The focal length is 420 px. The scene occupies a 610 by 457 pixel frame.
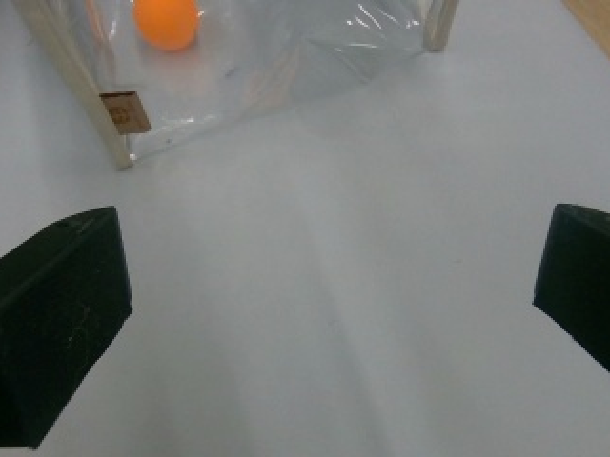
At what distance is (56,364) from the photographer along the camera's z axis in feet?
0.213

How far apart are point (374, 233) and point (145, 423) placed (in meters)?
0.157

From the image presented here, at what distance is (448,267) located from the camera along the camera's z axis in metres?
0.235

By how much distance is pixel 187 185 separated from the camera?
0.249 metres

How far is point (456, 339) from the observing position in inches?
8.73

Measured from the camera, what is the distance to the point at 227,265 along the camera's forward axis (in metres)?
0.233

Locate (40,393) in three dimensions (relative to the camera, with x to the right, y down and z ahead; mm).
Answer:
(-40, 25, 62)

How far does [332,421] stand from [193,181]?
155mm

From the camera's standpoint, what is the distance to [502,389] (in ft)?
0.701

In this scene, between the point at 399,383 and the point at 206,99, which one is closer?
the point at 399,383

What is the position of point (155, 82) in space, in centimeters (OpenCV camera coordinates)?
(-9.9, -9.7, 27.3)

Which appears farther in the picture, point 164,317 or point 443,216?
point 443,216

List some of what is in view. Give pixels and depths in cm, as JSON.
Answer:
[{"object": "ball", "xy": [166, 21], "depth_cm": 26.3}, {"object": "small brown label", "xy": [121, 111], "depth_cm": 21.1}]

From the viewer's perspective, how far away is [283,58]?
0.281 metres

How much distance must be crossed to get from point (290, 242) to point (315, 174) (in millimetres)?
46

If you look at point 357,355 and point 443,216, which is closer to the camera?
point 357,355

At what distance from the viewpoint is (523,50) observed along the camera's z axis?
0.286 m

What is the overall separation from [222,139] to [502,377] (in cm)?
20.9
